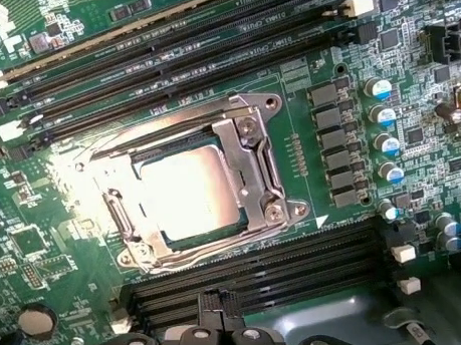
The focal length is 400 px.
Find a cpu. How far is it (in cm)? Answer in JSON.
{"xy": [188, 194], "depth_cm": 18.8}
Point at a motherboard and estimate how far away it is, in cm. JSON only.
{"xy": [16, 91], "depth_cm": 17.7}
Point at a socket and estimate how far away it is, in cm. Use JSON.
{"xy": [263, 166], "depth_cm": 18.4}
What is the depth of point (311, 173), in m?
0.190
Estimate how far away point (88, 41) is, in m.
0.167
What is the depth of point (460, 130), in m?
0.179
